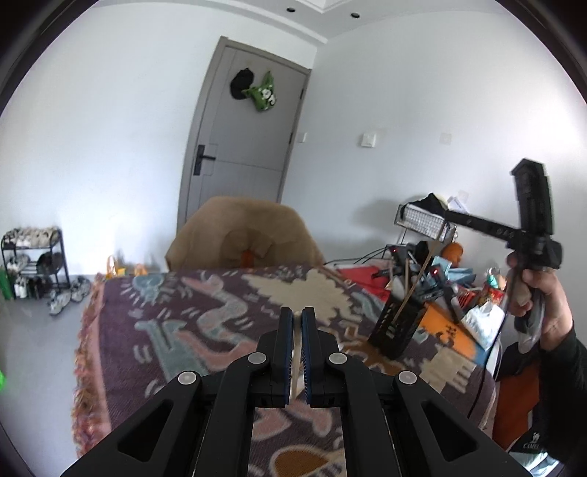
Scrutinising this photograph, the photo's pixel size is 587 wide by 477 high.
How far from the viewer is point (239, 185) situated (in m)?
1.714

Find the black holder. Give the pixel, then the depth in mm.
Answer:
[397, 326], 380 mm

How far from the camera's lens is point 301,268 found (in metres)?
0.727

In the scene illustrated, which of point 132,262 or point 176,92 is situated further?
point 132,262

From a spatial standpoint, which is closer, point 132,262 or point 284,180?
point 132,262

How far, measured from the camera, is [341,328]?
1.522 feet

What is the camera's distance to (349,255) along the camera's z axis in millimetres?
1341

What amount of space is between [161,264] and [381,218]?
164.3 cm

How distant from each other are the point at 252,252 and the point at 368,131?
1001 millimetres

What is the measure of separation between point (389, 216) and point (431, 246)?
0.295 m

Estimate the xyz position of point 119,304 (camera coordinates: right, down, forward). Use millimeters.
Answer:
(-347, 97, 340)

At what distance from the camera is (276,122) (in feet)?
5.341

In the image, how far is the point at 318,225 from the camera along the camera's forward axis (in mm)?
1574

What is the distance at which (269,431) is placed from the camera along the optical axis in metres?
0.218

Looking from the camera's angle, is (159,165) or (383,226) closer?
(383,226)

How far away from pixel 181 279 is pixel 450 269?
0.931 metres

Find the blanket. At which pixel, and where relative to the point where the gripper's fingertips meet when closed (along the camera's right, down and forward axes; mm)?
(176, 312), offset (-231, 76, 254)

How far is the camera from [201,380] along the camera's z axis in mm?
69

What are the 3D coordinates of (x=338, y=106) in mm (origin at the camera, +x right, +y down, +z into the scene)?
(306, -1053, 1331)
